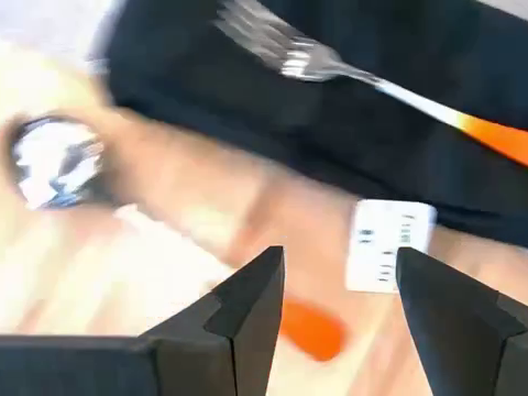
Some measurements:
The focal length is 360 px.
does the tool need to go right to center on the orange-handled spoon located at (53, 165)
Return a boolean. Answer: false
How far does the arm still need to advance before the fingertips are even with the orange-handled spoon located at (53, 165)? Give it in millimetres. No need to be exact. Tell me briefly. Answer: Close to 78 millimeters.
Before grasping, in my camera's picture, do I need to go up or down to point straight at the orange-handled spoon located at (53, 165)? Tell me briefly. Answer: Needs to go up.
